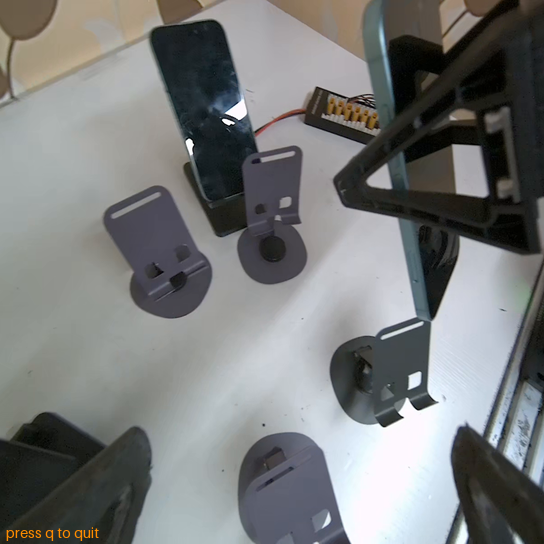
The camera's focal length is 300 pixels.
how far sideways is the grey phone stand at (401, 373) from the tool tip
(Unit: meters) right 0.086
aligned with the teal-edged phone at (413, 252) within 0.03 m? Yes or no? no
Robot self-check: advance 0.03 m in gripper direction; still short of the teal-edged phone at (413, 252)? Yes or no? yes
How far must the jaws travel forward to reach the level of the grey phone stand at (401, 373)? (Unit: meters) 0.133
